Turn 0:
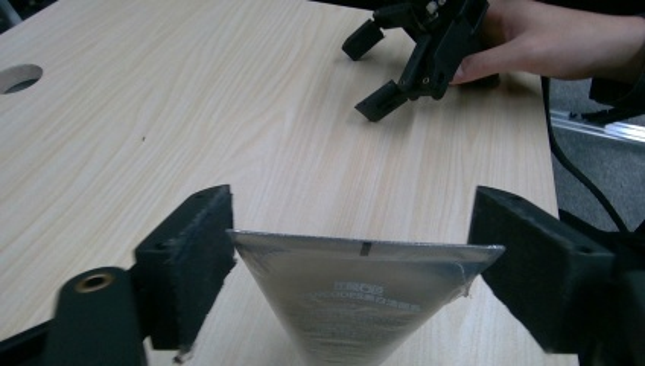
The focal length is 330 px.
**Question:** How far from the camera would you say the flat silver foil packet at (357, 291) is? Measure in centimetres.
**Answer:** approx. 7.2 cm

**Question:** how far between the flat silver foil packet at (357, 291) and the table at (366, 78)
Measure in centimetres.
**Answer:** approx. 30.3 cm

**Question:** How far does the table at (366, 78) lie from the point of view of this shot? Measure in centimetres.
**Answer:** approx. 34.2 cm

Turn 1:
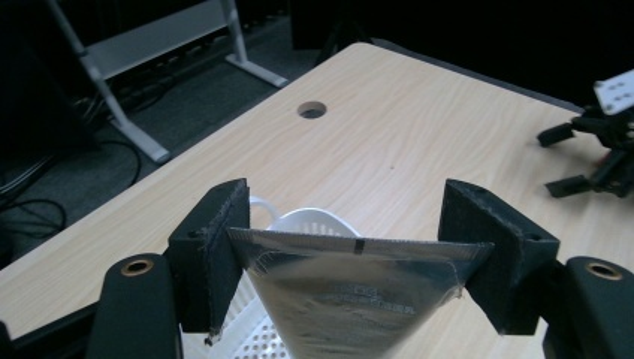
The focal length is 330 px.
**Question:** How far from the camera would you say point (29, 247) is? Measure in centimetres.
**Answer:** approx. 117.9 cm

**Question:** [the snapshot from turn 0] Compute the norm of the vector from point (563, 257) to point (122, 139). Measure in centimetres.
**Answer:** approx. 31.9 cm

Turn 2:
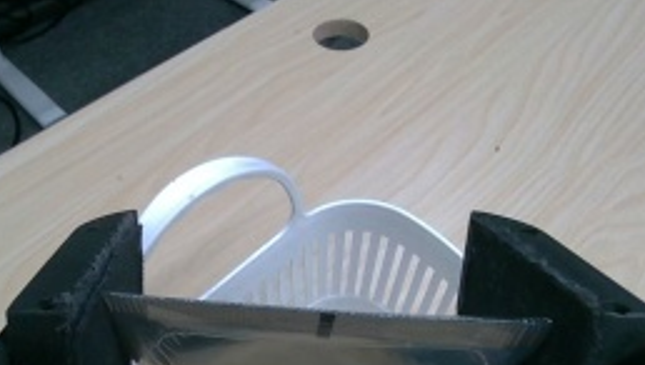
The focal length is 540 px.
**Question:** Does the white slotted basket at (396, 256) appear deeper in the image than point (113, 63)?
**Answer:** no

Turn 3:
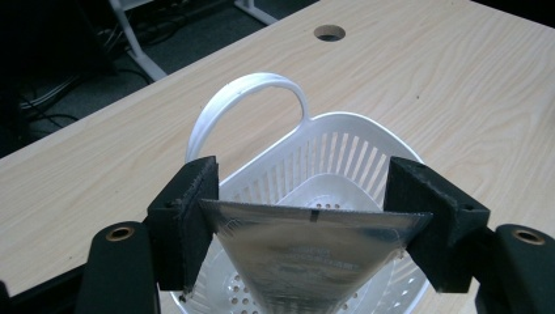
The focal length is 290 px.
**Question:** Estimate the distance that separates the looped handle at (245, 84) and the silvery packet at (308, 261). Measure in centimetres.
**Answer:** approx. 9.0 cm

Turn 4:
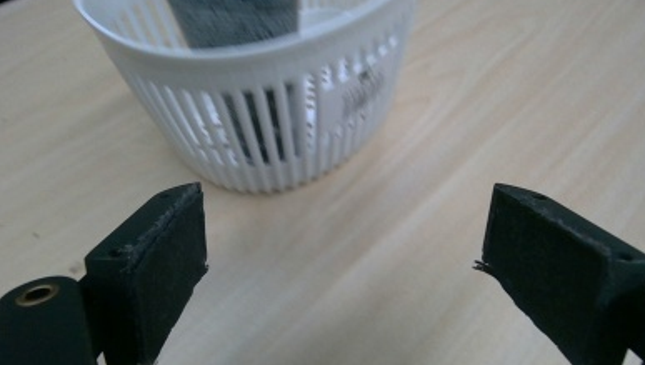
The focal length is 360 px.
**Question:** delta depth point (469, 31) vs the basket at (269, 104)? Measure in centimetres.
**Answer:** approx. 13.8 cm

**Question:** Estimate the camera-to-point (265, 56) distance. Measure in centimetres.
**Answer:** approx. 12.5 cm

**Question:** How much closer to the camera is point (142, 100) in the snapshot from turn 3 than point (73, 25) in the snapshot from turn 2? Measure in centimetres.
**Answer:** 130.8 cm

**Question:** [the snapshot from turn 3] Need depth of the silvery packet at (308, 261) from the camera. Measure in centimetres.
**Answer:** approx. 7.8 cm

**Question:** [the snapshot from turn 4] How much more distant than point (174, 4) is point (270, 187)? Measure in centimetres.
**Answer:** approx. 6.3 cm

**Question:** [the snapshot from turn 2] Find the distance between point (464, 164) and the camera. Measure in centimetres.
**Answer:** approx. 39.7 cm

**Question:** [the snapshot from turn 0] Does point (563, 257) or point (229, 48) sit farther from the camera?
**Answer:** point (229, 48)

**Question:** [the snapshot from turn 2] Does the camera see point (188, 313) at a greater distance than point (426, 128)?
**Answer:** no

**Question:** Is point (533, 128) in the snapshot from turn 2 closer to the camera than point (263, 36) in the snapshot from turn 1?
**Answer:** yes

